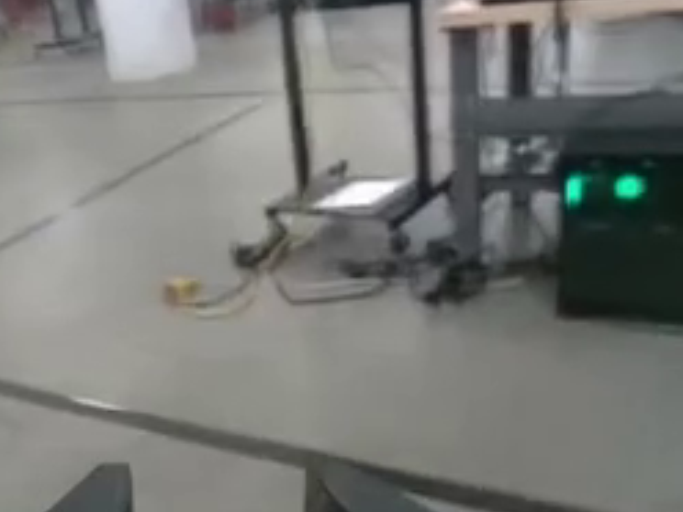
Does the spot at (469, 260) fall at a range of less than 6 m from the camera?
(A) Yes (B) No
A
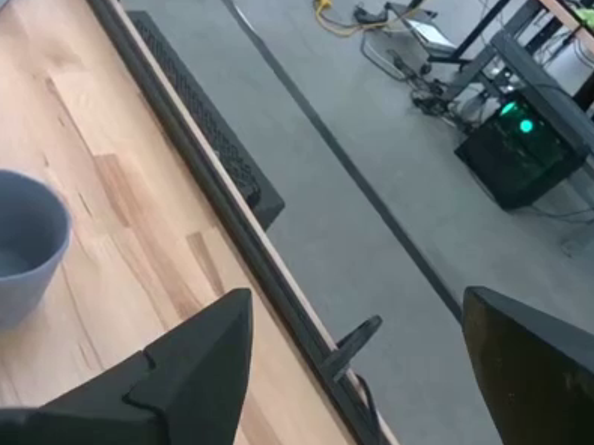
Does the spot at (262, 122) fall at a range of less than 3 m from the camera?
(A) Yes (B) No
A
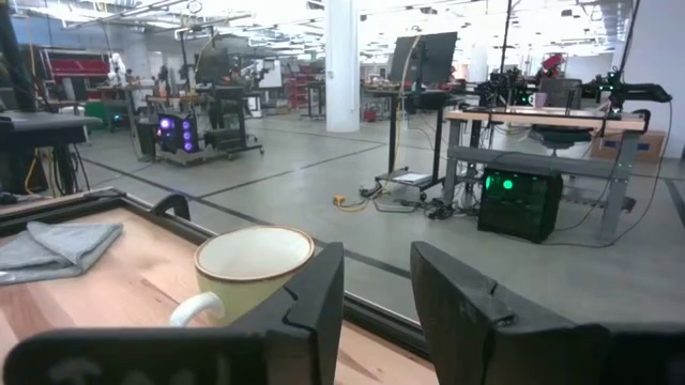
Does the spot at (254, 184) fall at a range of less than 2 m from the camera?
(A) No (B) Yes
A
